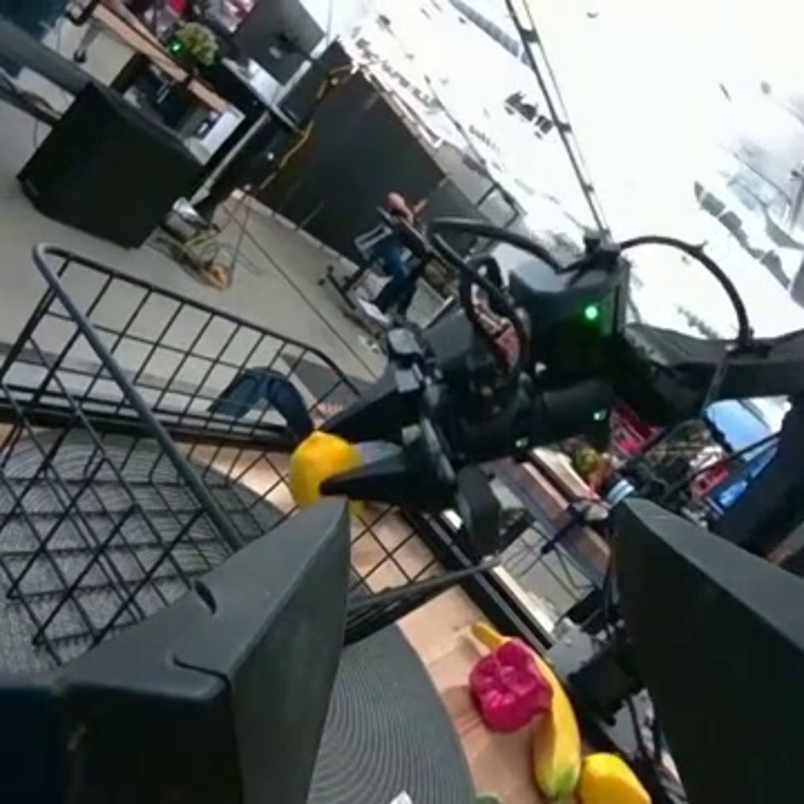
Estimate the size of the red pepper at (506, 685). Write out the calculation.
Physical span ≈ 6.2 cm
Edge pixels: (491, 655), (526, 725)
Span in the image = √((526 − 491)² + (725 − 655)²) = 78 px
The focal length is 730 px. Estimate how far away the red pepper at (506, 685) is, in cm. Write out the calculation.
Distance = focal length × physical span / span in the image = 730 × 6.2 / 78 = 58.0 cm
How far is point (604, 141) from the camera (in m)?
4.842
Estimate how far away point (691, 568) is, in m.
0.081
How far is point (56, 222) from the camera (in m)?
3.151
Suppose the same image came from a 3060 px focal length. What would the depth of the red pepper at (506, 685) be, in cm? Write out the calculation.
Distance = focal length × physical span / span in the image = 3060 × 6.2 / 78 = 243.2 cm
